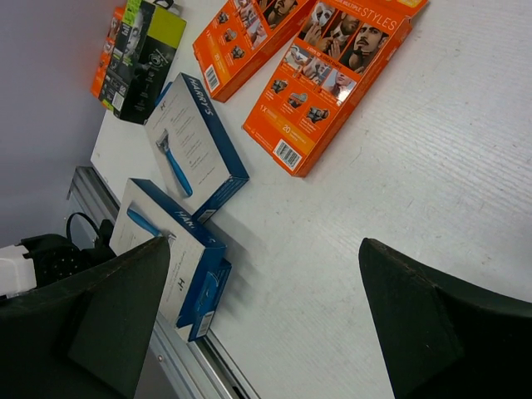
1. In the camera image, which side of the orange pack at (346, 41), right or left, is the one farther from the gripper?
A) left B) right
B
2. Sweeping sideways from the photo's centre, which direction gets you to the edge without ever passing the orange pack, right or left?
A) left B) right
A
